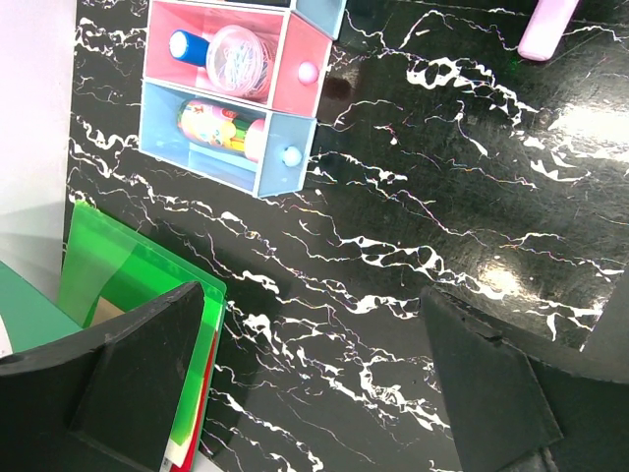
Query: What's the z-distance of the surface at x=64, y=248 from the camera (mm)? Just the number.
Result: 641
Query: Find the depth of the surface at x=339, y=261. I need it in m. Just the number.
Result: 0.388
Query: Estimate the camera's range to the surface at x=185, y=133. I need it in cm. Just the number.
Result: 40.4
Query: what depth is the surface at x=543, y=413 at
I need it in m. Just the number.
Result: 0.070
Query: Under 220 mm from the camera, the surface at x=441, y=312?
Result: yes
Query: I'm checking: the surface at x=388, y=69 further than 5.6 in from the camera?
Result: yes
